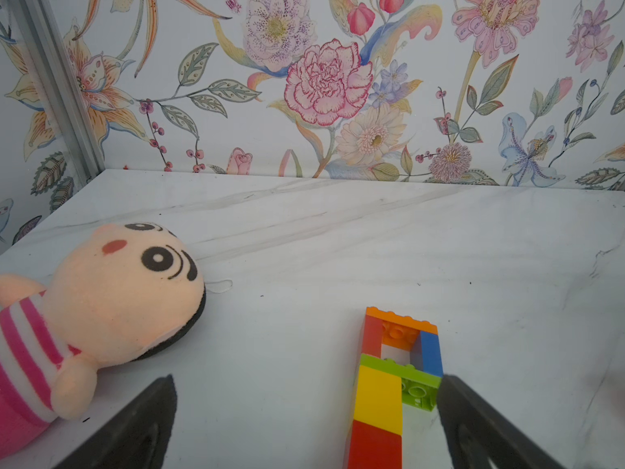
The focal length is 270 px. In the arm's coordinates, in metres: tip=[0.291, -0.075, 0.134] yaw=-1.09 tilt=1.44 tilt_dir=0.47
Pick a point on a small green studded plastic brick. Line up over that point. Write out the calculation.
Small green studded plastic brick: pixel (418, 384)
Going straight down, the gripper lands: below the picture
Offset right in the picture: about 0.092 m
Offset up in the picture: about 0.061 m
Picture right, in the arm's axes = (cos(yaw), sin(yaw)) = (cos(-1.09), sin(-1.09)) = (0.462, -0.887)
Picture up, in the arm's axes = (-sin(yaw), cos(yaw)) = (0.887, 0.462)
Move = offset right * picture right + offset up * picture up = 0.092 * (0.462, -0.887) + 0.061 * (0.887, 0.462) = (0.097, -0.053) m
Goal = tip + move = (0.291, -0.075) + (0.097, -0.053) = (0.388, -0.128) m
Distance to move = sqrt(0.097^2 + (-0.053)^2) = 0.111 m
Lined up before moving (within 0.02 m)? 0.111 >= 0.02, so no
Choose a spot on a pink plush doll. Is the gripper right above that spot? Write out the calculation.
Pink plush doll: pixel (8, 373)
Going straight down, the gripper lands: below the picture
Offset right in the picture: about -0.167 m
Offset up in the picture: about 0.040 m
Picture right, in the arm's axes = (cos(yaw), sin(yaw)) = (cos(-1.09), sin(-1.09)) = (0.462, -0.887)
Picture up, in the arm's axes = (-sin(yaw), cos(yaw)) = (0.887, 0.462)
Move = offset right * picture right + offset up * picture up = -0.167 * (0.462, -0.887) + 0.040 * (0.887, 0.462) = (-0.042, 0.167) m
Goal = tip + move = (0.291, -0.075) + (-0.042, 0.167) = (0.249, 0.092) m
Distance to move = sqrt((-0.042)^2 + 0.167^2) = 0.172 m
Lined up (within 0.02 m)? 0.172 >= 0.02, so no
